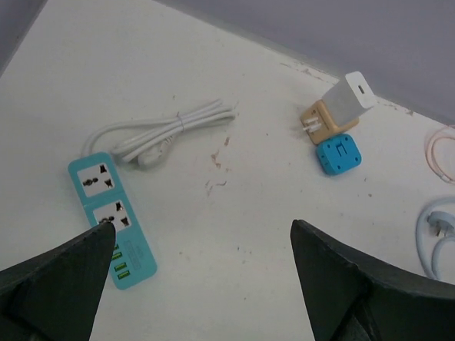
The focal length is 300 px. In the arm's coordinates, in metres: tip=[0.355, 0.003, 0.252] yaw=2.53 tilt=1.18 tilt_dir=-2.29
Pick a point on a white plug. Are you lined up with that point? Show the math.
White plug: at (351, 98)
Spot straight below the gripper: (158, 255)
Gap right in the picture ~ 0.231 m
Gap up in the picture ~ 0.201 m
Picture right, in the arm's axes = (cos(yaw), sin(yaw)) = (cos(2.53), sin(2.53)) = (-0.819, 0.574)
Picture up, in the arm's axes = (-sin(yaw), cos(yaw)) = (-0.574, -0.819)
Move = gap right * picture right + gap up * picture up = 0.231 * (-0.819, 0.574) + 0.201 * (-0.574, -0.819) = (-0.305, -0.032) m
Target = tip + move = (0.355, 0.003) + (-0.305, -0.032) = (0.050, -0.029) m
Distance to move = sqrt((-0.305)**2 + (-0.032)**2) = 0.307 m
Lined up (within 0.02 m)? 0.307 >= 0.02, so no
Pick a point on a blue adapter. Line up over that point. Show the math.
Blue adapter: at (338, 153)
Spot straight below the gripper: (158, 255)
Gap right in the picture ~ 0.262 m
Gap up in the picture ~ 0.157 m
Picture right, in the arm's axes = (cos(yaw), sin(yaw)) = (cos(2.53), sin(2.53)) = (-0.819, 0.574)
Picture up, in the arm's axes = (-sin(yaw), cos(yaw)) = (-0.574, -0.819)
Move = gap right * picture right + gap up * picture up = 0.262 * (-0.819, 0.574) + 0.157 * (-0.574, -0.819) = (-0.305, 0.022) m
Target = tip + move = (0.355, 0.003) + (-0.305, 0.022) = (0.050, 0.025) m
Distance to move = sqrt((-0.305)**2 + 0.022**2) = 0.306 m
Already lined up (within 0.02 m)? 0.306 >= 0.02, so no
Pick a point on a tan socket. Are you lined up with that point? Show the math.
Tan socket: at (319, 119)
Spot straight below the gripper: (158, 255)
Gap right in the picture ~ 0.224 m
Gap up in the picture ~ 0.203 m
Picture right, in the arm's axes = (cos(yaw), sin(yaw)) = (cos(2.53), sin(2.53)) = (-0.819, 0.574)
Picture up, in the arm's axes = (-sin(yaw), cos(yaw)) = (-0.574, -0.819)
Move = gap right * picture right + gap up * picture up = 0.224 * (-0.819, 0.574) + 0.203 * (-0.574, -0.819) = (-0.300, -0.038) m
Target = tip + move = (0.355, 0.003) + (-0.300, -0.038) = (0.055, -0.035) m
Distance to move = sqrt((-0.300)**2 + (-0.038)**2) = 0.302 m
Lined up (within 0.02 m)? 0.302 >= 0.02, so no
